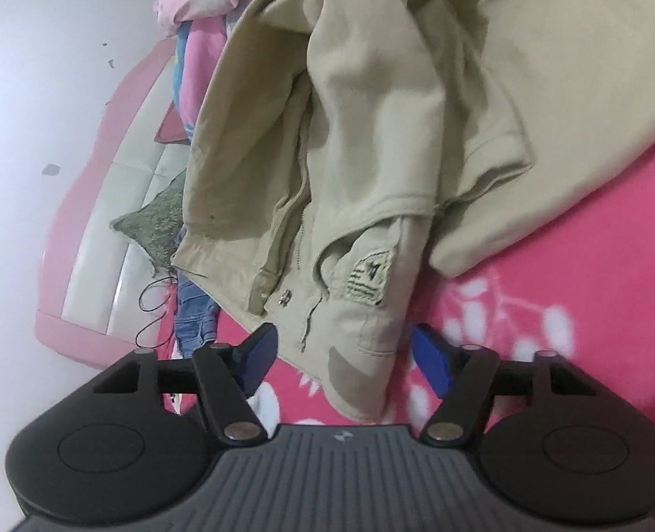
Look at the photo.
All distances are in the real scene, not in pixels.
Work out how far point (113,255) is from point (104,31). Roughly 1343 millimetres
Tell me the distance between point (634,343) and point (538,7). Roughly 146 millimetres
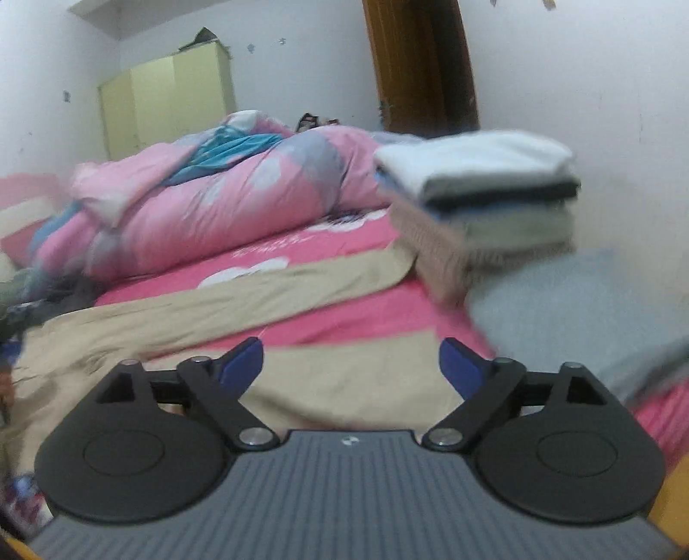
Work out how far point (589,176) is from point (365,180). Roughly 976 millimetres
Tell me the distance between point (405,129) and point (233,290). Roughly 1899 millimetres
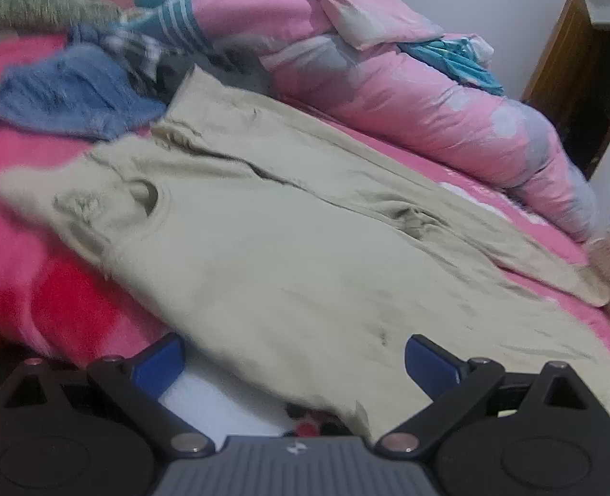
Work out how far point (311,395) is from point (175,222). Roughly 118 millimetres
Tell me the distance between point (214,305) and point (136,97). Roughly 358 millimetres
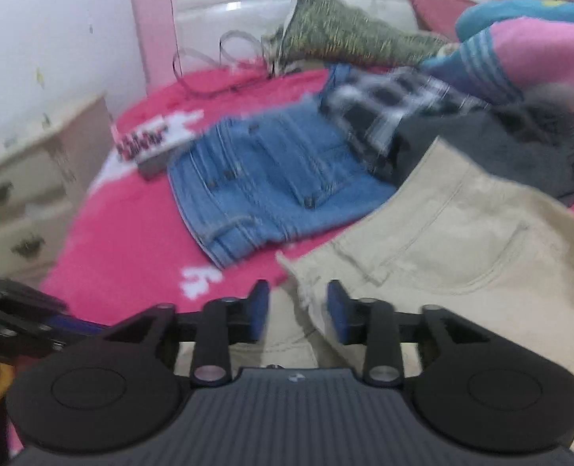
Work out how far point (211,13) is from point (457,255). Roughly 911 millimetres
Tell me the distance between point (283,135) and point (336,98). Roughly 74 millimetres
